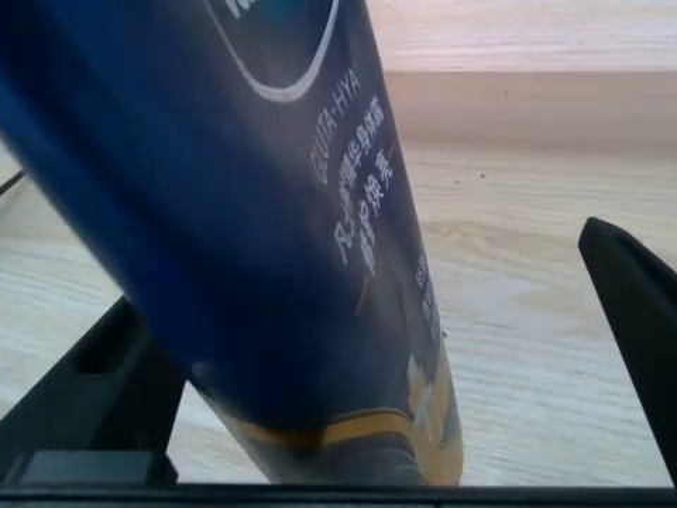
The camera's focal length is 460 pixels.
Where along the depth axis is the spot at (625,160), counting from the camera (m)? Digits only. 0.272
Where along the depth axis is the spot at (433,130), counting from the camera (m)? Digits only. 0.336
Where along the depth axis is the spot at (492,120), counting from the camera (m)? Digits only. 0.330
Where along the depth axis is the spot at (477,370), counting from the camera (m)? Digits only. 0.195
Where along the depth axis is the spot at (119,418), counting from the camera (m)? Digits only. 0.074
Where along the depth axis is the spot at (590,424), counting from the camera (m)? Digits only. 0.171
